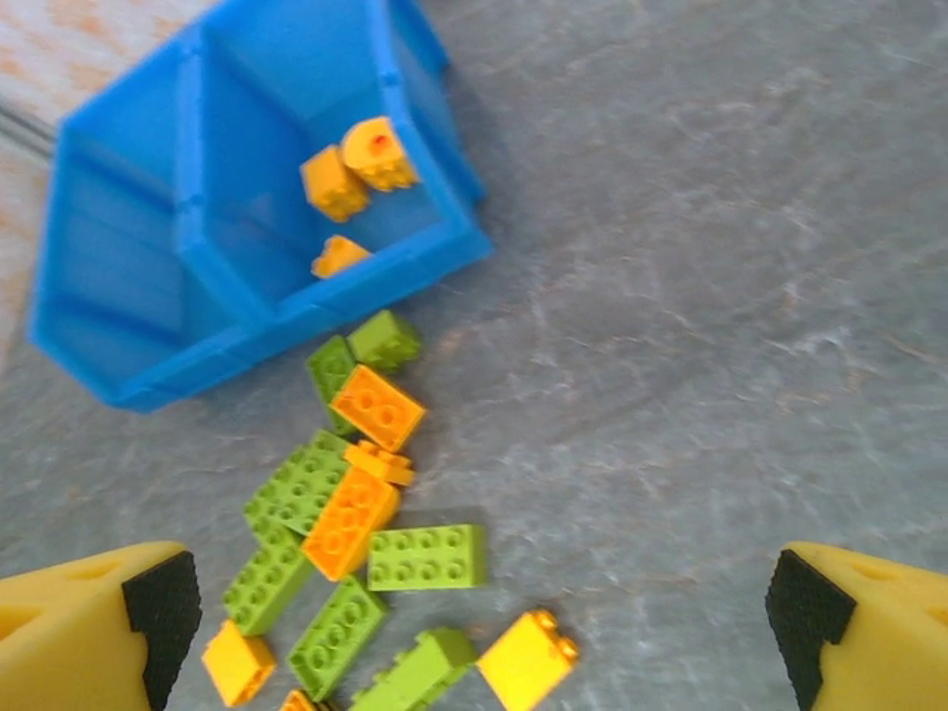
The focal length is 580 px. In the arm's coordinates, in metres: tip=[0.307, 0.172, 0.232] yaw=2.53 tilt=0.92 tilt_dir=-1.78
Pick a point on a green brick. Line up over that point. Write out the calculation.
Green brick: at (428, 557)
Where the gripper would land: (691, 572)
Gap right in the image ≈ -0.132 m
Gap up in the image ≈ 0.009 m
Image right, in the arm's axes = (cos(yaw), sin(yaw)) = (cos(2.53), sin(2.53)) = (-0.819, 0.574)
Image up, in the arm's axes = (-sin(yaw), cos(yaw)) = (-0.574, -0.819)
Move = gap right * image right + gap up * image up = -0.132 * (-0.819, 0.574) + 0.009 * (-0.574, -0.819) = (0.103, -0.083) m
Target = tip + move = (0.307, 0.172) + (0.103, -0.083) = (0.410, 0.089) m
Distance to move = sqrt(0.103^2 + (-0.083)^2) = 0.132 m
Lined up to begin with (within 0.02 m)? 0.132 >= 0.02, so no
